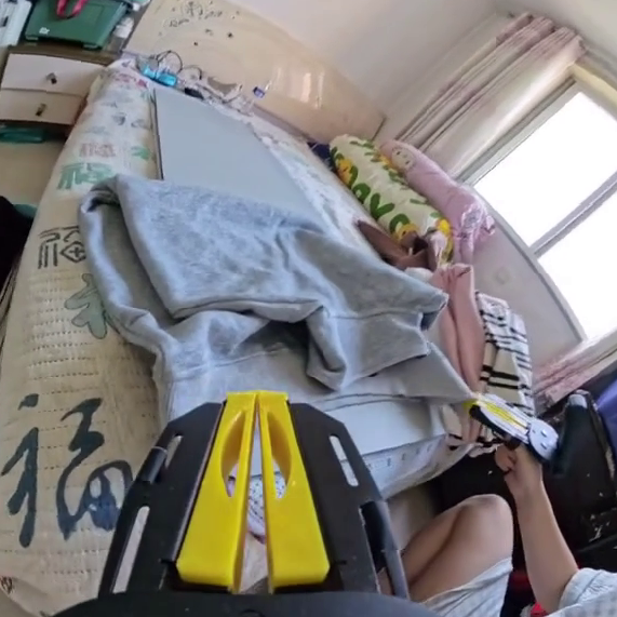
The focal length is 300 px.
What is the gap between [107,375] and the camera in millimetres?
199

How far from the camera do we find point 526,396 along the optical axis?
0.650 m

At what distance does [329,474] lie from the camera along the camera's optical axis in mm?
76

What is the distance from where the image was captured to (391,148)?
196.5 centimetres

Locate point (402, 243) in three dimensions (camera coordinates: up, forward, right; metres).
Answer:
(0.246, 1.113, 0.346)

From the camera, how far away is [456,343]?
0.661 metres

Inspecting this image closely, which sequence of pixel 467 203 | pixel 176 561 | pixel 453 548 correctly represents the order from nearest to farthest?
1. pixel 176 561
2. pixel 453 548
3. pixel 467 203

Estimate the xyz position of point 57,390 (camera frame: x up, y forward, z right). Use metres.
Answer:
(-0.052, 0.171, -0.188)

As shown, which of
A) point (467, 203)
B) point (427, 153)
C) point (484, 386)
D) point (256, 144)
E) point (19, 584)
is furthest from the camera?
point (427, 153)

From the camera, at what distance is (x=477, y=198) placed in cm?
161.7

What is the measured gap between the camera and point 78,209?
0.984 feet

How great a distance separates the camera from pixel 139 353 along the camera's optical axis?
0.228m

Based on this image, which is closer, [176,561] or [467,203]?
[176,561]

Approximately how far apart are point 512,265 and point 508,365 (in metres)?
1.516

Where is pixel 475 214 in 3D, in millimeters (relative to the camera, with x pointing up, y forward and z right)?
(572, 1613, 955)

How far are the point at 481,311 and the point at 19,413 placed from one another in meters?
0.826

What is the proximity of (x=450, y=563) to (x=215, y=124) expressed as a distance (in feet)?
4.684

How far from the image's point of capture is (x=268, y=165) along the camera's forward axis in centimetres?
96.2

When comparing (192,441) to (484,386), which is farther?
(484,386)

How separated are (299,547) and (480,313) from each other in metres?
0.747

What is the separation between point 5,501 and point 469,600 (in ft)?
2.101

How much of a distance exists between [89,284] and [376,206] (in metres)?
1.641

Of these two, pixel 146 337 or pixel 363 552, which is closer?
pixel 363 552
